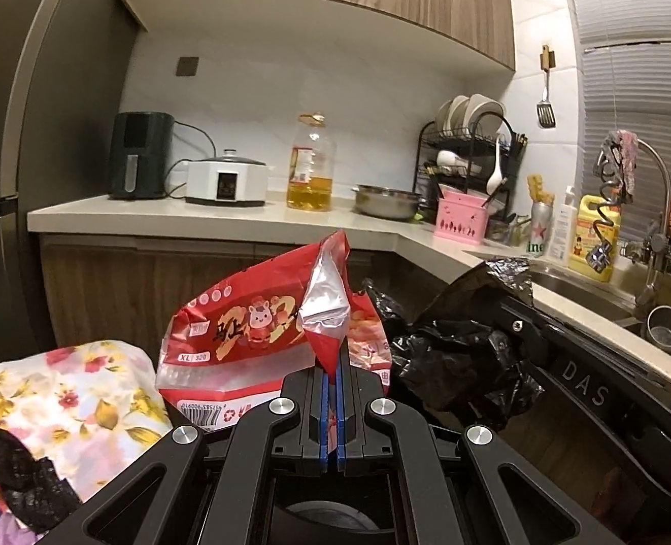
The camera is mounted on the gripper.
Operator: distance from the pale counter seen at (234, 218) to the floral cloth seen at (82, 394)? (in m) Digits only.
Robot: 0.477
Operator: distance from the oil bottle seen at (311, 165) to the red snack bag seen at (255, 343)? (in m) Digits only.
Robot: 0.934
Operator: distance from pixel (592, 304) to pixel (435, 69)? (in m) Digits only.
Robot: 1.207
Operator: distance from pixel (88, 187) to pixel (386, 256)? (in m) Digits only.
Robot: 1.029
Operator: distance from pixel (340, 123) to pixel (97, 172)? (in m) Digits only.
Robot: 0.998
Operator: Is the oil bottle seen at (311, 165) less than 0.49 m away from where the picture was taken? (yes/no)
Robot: no
